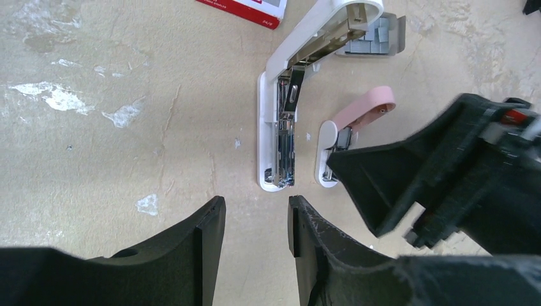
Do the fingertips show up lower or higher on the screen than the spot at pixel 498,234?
higher
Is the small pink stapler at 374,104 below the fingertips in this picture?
no
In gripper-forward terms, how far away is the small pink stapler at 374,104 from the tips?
8.9 cm
